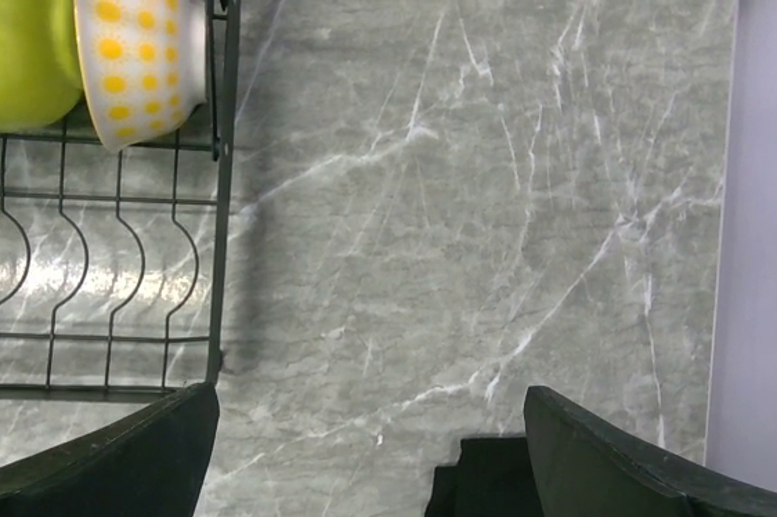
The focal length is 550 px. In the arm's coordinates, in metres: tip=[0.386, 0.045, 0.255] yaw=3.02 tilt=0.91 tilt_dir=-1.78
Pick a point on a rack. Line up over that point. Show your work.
Rack: at (79, 255)
Spot straight below the gripper: (343, 364)
Offset right in the image ≈ -0.182 m
Offset up in the image ≈ 0.076 m
Image right, in the arm's axes = (cos(yaw), sin(yaw)) = (cos(3.02), sin(3.02)) = (-0.993, 0.121)
Image up, in the arm's axes = (-sin(yaw), cos(yaw)) = (-0.121, -0.993)
Move = offset right · image right + offset up · image up = -0.182 · (-0.993, 0.121) + 0.076 · (-0.121, -0.993) = (0.172, -0.097) m
Goal = tip + move = (0.386, 0.045) + (0.172, -0.097) = (0.558, -0.052) m
Distance to move = √(0.172² + (-0.097)²) = 0.197 m
Lined up to begin with (within 0.02 m)? 0.197 ≥ 0.02, so no
